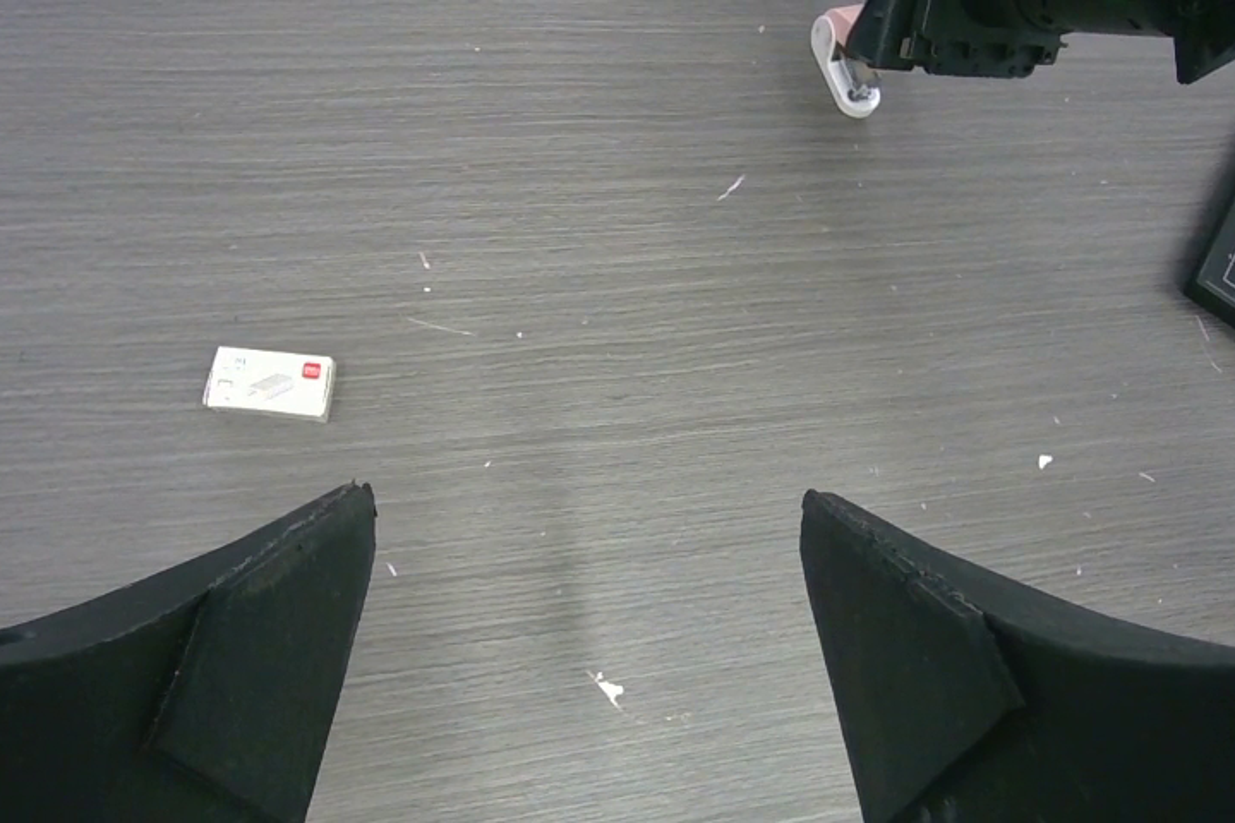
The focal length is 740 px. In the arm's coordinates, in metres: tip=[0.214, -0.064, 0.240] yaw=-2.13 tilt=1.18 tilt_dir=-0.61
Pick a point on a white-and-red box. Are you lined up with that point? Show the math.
White-and-red box: pixel (278, 384)
Going straight down, the gripper lands at: (530, 590)
Offset right in the picture ≈ -0.127 m
Offset up in the picture ≈ 0.095 m
Picture right, in the arm's axes = (cos(yaw), sin(yaw)) = (cos(-2.13), sin(-2.13)) = (-0.531, -0.848)
Picture up, in the arm's axes = (-sin(yaw), cos(yaw)) = (0.848, -0.531)
Move = offset right × picture right + offset up × picture up = -0.127 × (-0.531, -0.848) + 0.095 × (0.848, -0.531) = (0.148, 0.057) m
Target = tip + move = (0.214, -0.064) + (0.148, 0.057) = (0.362, -0.007) m
Length of the move = √(0.148² + 0.057²) = 0.159 m
Lined up (within 0.02 m)? 0.159 ≥ 0.02, so no
